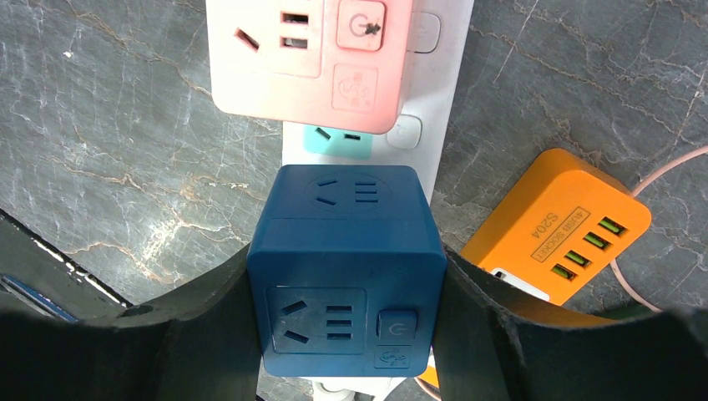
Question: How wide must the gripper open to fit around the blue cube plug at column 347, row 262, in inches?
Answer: 2.3 in.

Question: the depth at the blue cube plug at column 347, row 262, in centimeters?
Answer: 10.5 cm.

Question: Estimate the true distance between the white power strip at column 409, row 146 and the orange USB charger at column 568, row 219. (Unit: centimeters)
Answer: 8.2 cm.

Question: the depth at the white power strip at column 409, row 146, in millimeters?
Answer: 167 mm.

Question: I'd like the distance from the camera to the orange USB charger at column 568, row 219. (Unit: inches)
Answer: 6.6 in.

